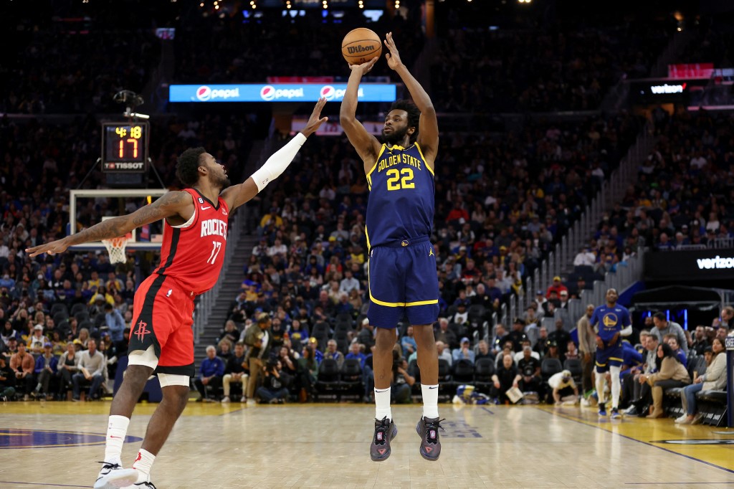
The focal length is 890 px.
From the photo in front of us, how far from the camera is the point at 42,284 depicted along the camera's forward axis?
23.3m

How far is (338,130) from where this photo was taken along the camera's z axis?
3162 cm

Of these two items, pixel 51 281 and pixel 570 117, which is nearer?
pixel 51 281

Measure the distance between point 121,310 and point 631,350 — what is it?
12328 millimetres

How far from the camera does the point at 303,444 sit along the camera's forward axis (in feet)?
34.4

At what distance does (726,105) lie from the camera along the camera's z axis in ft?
97.0

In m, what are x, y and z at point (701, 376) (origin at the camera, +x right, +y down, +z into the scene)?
(5.13, 2.03, 13.63)

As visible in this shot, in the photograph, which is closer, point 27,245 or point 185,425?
point 185,425

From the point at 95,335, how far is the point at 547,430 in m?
12.0

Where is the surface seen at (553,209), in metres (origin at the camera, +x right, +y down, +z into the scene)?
(5.47, -1.04, 26.05)

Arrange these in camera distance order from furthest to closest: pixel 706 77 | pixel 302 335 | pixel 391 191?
pixel 706 77 > pixel 302 335 > pixel 391 191

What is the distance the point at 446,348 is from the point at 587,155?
39.7ft

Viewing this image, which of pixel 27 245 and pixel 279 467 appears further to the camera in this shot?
pixel 27 245

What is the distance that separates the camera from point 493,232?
25.2 meters

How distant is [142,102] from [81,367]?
6.21m

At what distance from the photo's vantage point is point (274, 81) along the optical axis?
1227 inches

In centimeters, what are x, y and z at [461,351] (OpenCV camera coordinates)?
(205, 231, 1917)

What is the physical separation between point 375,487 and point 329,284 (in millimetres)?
15395

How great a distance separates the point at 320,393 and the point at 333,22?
20.4m

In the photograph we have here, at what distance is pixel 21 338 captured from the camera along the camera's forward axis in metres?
21.1

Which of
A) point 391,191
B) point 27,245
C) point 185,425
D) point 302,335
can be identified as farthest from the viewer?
point 27,245

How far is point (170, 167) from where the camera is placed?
29.5 metres

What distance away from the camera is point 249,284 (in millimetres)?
23406
